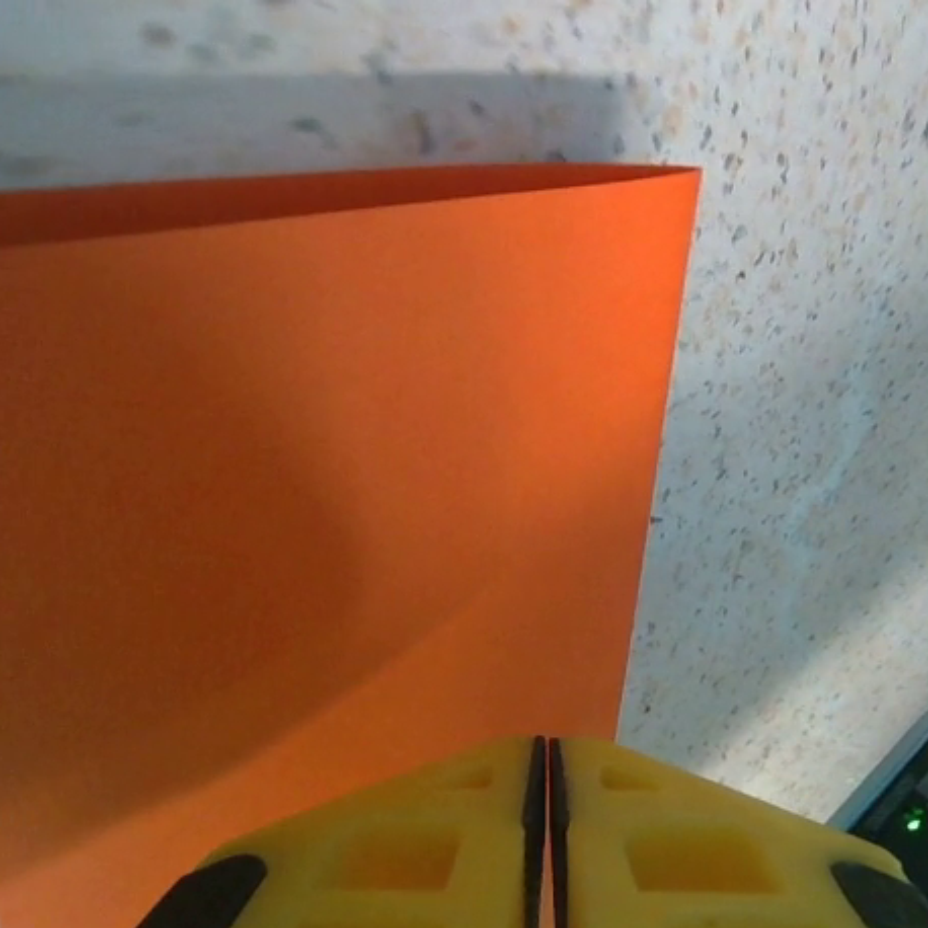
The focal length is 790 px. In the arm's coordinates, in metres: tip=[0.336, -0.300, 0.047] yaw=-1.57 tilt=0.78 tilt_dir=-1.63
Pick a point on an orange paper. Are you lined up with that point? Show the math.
Orange paper: pixel (274, 467)
Going straight down, the gripper lands at: (428, 676)
Error right in the image ≈ -0.016 m
Error up in the image ≈ 0.039 m
Image right, in the arm's axes = (cos(yaw), sin(yaw)) = (cos(-1.57), sin(-1.57)) = (0.001, -1.000)
Image up, in the arm's axes = (-sin(yaw), cos(yaw)) = (1.000, 0.001)
Move = error right × image right + error up × image up = -0.016 × (0.001, -1.000) + 0.039 × (1.000, 0.001) = (0.039, 0.016) m
New position = tip + move = (0.336, -0.300) + (0.039, 0.016) = (0.375, -0.284) m
Length of the move = √(0.039² + 0.016²) = 0.042 m
Lined up (within 0.02 m)? 0.042 ≥ 0.02, so no
